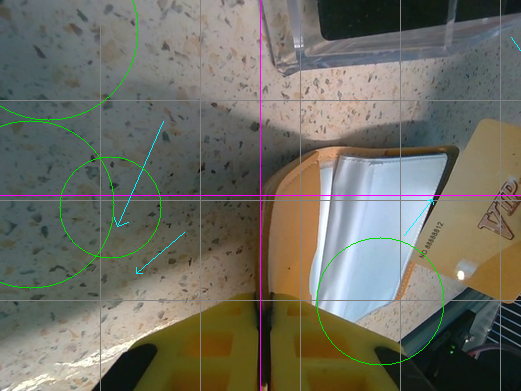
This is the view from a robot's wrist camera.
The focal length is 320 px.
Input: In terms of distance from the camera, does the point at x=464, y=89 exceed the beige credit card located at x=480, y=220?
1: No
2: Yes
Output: 2: Yes
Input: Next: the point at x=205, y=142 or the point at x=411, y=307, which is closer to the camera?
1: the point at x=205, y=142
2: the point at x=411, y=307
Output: 1: the point at x=205, y=142
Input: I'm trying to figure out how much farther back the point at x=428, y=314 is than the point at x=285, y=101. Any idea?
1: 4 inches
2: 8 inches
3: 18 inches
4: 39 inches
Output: 2: 8 inches
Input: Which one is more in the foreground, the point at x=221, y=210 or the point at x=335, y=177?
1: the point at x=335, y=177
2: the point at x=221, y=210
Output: 2: the point at x=221, y=210
